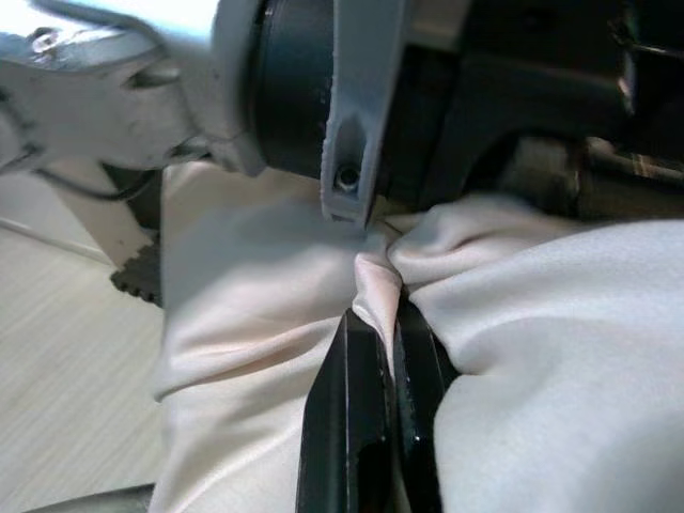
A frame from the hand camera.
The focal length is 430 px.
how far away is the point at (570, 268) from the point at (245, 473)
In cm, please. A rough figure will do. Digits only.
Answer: 8
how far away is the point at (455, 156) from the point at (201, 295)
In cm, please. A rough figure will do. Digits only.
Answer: 8
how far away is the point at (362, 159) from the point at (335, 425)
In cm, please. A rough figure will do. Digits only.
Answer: 5
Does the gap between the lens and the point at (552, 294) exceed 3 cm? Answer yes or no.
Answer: yes
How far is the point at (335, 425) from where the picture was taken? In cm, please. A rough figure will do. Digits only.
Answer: 7
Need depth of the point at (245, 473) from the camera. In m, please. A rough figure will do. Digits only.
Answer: 0.09
